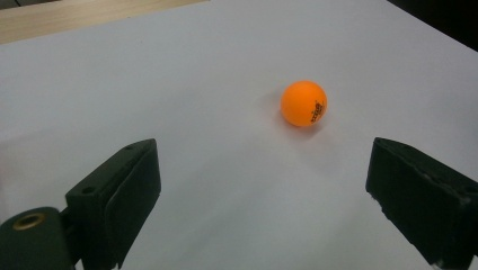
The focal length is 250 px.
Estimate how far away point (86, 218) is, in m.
0.061
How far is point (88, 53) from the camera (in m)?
0.240
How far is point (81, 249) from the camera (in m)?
0.062
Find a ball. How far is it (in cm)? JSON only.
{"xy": [303, 104], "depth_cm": 19.9}
